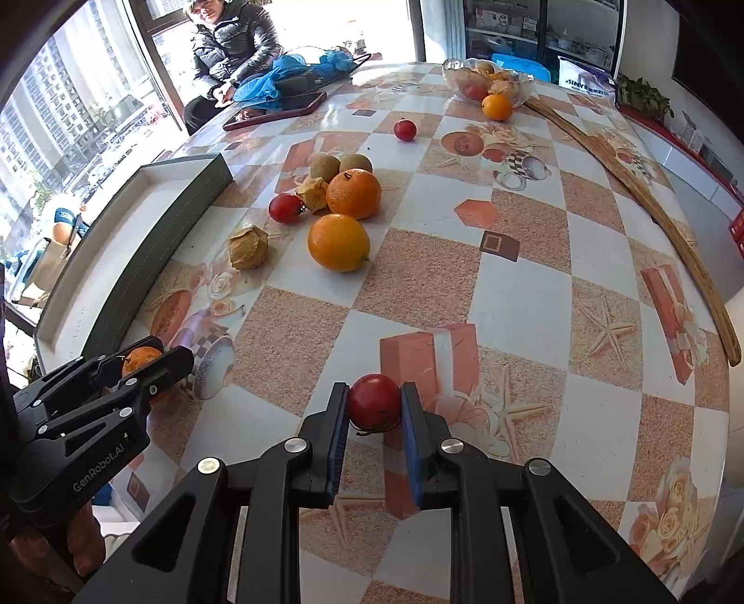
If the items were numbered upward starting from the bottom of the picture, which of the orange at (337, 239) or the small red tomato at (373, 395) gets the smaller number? The small red tomato.
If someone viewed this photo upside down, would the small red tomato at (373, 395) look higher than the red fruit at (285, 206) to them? Yes.
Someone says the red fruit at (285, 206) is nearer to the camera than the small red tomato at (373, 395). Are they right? No.
